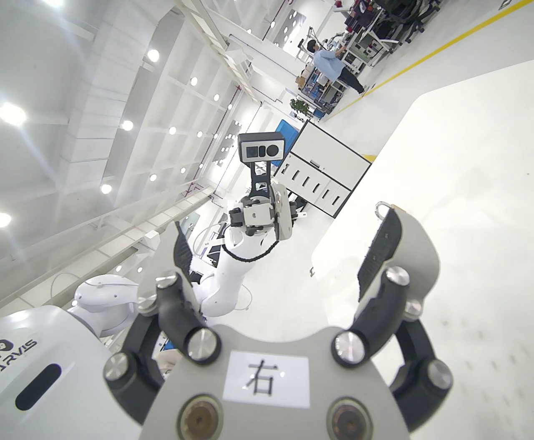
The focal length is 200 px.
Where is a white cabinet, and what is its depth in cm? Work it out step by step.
Pixel: (321, 174)
Edges: (303, 198), (339, 141)
Size in pixels = √((339 − 303)² + (198 − 141)²) = 67 px
True size ≈ 84.0 cm
Distance = focal length × true size ÷ size in pixels = 200 × 84.0 ÷ 67 = 250.7 cm
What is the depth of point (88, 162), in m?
3.18
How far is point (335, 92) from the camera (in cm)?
523.1
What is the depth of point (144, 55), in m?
3.09
